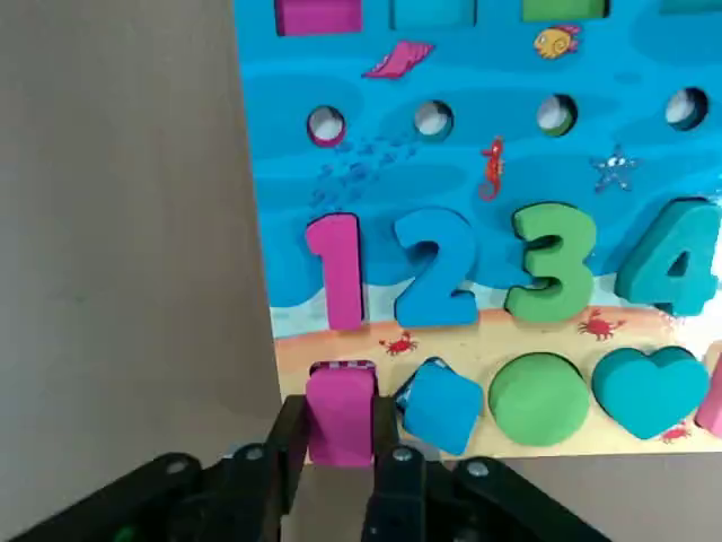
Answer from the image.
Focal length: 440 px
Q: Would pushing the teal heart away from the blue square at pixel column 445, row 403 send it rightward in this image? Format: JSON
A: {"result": "yes"}
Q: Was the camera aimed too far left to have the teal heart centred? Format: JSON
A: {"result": "yes"}
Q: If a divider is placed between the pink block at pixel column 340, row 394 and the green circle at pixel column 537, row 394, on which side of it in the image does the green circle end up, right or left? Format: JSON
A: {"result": "right"}
